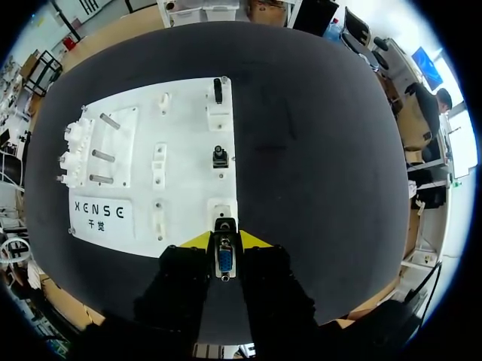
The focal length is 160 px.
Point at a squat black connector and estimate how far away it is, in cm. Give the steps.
Pixel: (220, 156)
Edge pixels: (220, 146), (220, 168)
Apparent size = 168 - 146 = 22 px
True size ≈ 2.3 cm
Distance from the camera = focal length × true size / apparent size = 160 × 2.3 / 22 = 16.7 cm
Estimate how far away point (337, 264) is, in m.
0.186
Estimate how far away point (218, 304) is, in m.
0.171
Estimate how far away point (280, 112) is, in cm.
21.2
